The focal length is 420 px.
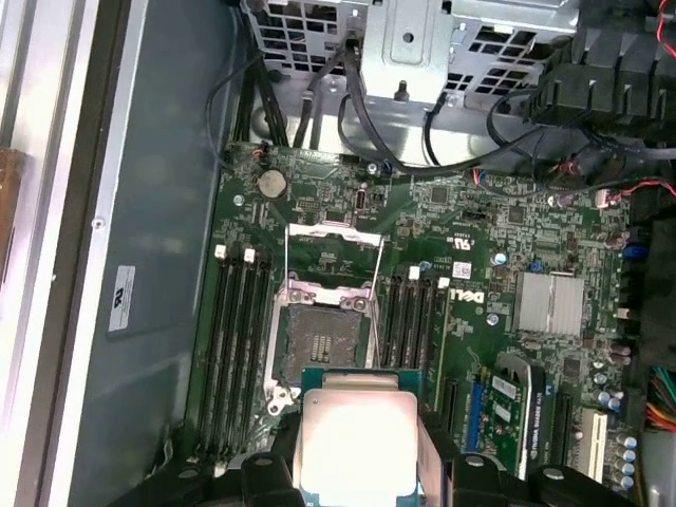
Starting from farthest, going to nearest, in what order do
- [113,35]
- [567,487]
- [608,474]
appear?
[608,474], [113,35], [567,487]

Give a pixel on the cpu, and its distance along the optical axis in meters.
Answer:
(355, 432), 0.150 meters

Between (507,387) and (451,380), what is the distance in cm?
4.8

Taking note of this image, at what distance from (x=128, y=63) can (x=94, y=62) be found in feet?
0.042

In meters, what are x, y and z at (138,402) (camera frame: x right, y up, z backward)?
(-0.109, -0.080, -0.229)

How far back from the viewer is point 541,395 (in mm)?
233

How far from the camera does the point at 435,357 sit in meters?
0.301

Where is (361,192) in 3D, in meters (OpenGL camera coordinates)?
(0.018, 0.046, -0.296)

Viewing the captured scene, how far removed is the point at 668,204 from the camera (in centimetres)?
27.7

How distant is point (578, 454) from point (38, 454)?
32.1 centimetres

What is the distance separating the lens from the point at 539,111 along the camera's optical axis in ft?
0.822

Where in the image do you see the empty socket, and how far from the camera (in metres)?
(322, 334), 0.300 metres

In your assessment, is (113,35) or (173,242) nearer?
(113,35)

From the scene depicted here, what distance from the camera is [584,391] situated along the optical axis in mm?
300

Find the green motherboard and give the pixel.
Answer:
[496, 226]

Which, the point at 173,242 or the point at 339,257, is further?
the point at 339,257

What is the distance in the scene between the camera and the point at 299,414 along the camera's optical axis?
15.4cm

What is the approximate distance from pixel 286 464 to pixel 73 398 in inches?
3.54

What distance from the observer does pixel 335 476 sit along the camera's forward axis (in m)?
0.151

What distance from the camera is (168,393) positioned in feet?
0.889
